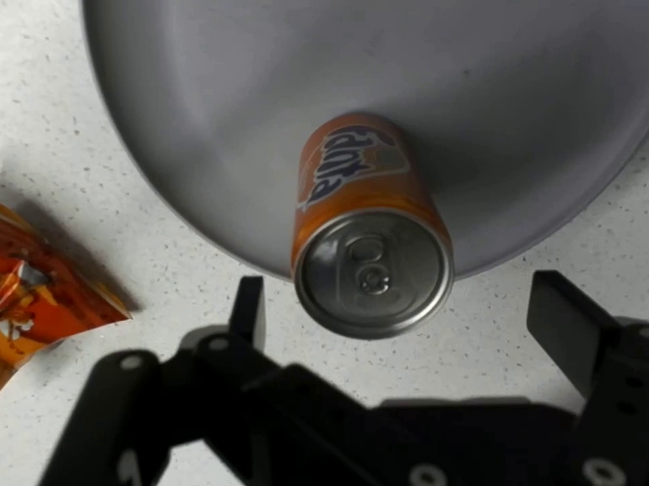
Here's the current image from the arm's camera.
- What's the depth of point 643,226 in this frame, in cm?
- Approximately 27.6cm.
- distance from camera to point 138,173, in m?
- Approximately 0.257m.
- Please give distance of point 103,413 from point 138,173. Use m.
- Approximately 0.188m.
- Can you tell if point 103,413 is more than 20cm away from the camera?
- Nope.
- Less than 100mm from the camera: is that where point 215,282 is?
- Nope.
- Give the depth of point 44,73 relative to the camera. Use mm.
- Approximately 232mm.
